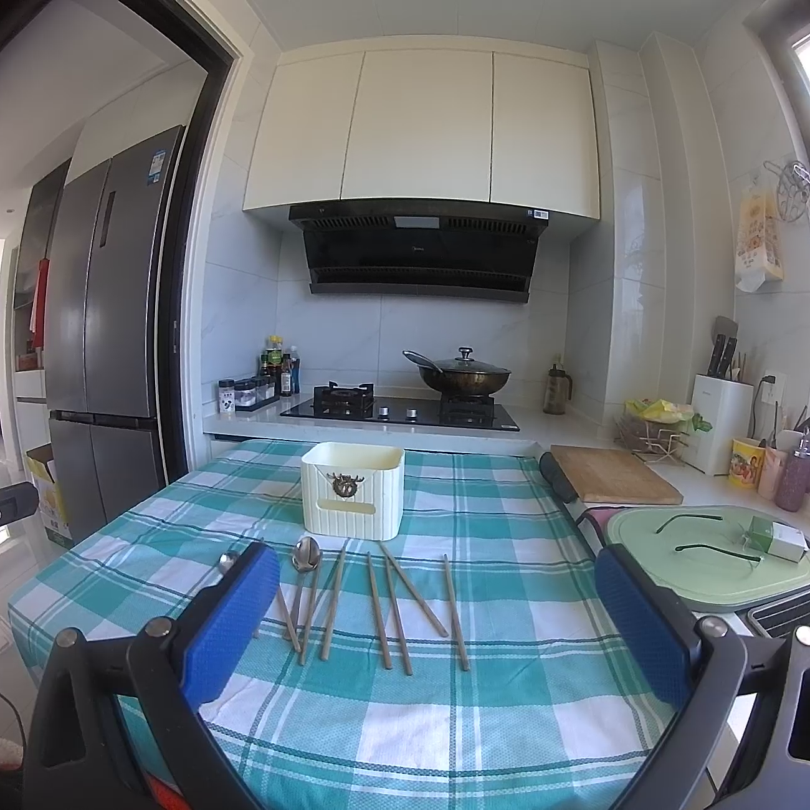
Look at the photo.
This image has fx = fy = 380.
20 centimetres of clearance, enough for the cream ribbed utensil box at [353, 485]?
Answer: Yes.
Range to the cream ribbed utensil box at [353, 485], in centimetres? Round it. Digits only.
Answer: 58
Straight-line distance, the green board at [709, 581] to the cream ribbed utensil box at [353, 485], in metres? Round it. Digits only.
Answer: 0.53
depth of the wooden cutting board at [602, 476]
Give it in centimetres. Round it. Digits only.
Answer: 72
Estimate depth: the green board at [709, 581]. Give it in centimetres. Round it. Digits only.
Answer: 36
